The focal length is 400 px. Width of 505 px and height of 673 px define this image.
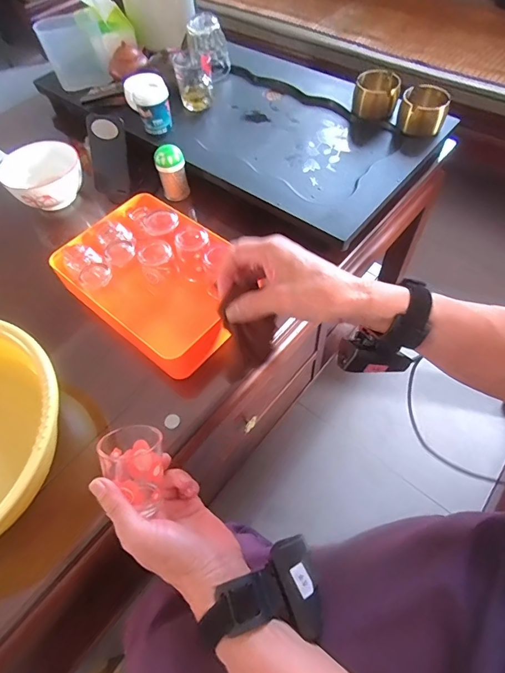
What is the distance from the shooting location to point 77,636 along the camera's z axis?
82.4 centimetres

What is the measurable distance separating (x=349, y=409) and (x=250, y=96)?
749mm

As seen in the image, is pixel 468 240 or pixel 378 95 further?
pixel 468 240

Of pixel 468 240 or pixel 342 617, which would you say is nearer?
pixel 342 617

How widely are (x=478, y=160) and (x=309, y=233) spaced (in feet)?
3.087

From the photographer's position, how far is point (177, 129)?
2.445 ft

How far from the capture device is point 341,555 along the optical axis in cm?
36.0

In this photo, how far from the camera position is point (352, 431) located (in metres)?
1.014

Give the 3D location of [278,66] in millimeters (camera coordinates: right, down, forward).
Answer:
(55, -564, 844)

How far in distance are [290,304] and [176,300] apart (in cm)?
31.2

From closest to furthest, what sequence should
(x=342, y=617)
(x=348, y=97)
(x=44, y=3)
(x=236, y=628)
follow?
1. (x=236, y=628)
2. (x=342, y=617)
3. (x=348, y=97)
4. (x=44, y=3)

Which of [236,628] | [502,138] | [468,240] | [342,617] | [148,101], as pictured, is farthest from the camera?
[468,240]

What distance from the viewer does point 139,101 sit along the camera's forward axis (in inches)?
26.88

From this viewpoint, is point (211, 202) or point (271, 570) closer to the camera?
point (271, 570)

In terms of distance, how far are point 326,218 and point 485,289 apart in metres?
0.954

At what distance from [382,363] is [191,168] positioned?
1.605 feet

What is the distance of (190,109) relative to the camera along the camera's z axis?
0.784 meters

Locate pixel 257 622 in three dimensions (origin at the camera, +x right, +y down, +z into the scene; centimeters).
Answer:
(0.4, 21.5, 30.4)

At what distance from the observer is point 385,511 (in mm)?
1004

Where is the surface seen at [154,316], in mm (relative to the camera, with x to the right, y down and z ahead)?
(-150, -30, 620)

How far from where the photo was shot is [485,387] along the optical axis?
1.290 ft

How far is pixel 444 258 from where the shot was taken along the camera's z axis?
1.313m

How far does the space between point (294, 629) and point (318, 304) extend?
0.262 meters
